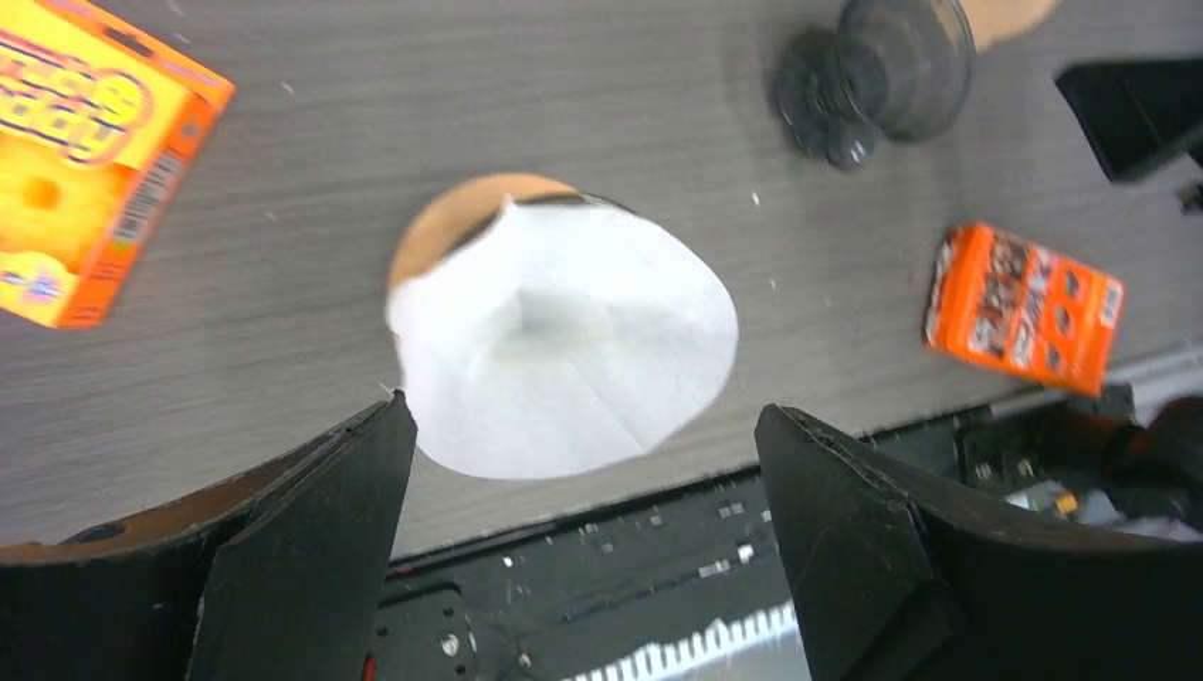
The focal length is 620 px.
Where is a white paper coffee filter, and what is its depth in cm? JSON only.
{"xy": [565, 329], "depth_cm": 21.7}
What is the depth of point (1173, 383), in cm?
58.5
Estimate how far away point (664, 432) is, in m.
0.234
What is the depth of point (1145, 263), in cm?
56.4
